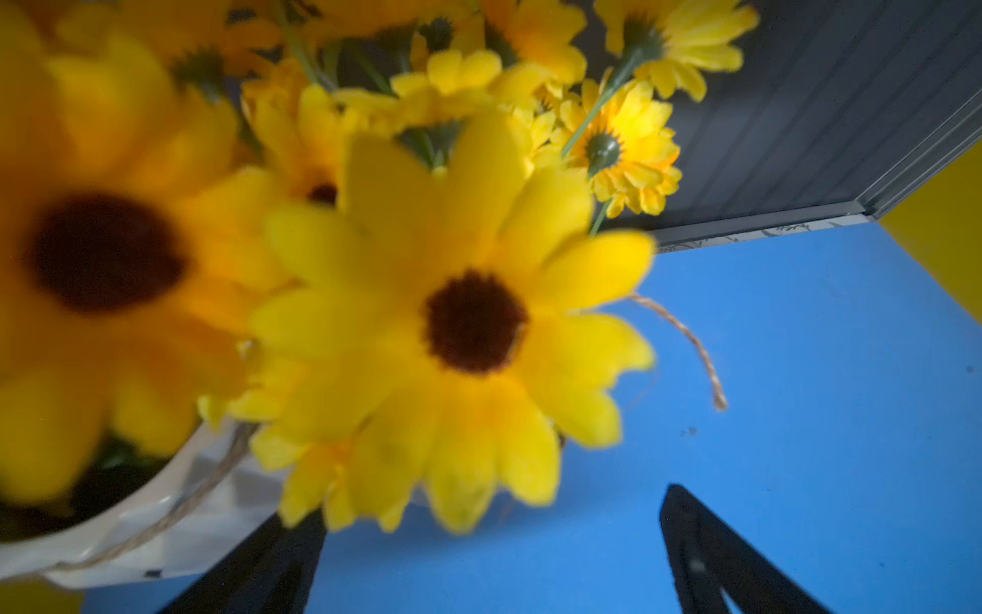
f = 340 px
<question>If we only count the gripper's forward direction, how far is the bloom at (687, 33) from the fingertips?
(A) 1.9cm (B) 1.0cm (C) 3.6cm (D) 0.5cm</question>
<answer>(C) 3.6cm</answer>
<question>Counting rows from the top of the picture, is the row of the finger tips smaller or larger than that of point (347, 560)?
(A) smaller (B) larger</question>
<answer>(A) smaller</answer>
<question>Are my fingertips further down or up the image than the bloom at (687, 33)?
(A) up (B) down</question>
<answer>(B) down</answer>
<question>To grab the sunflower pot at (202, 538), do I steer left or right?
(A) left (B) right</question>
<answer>(A) left</answer>
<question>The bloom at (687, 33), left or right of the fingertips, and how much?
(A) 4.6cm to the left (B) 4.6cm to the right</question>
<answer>(B) 4.6cm to the right</answer>
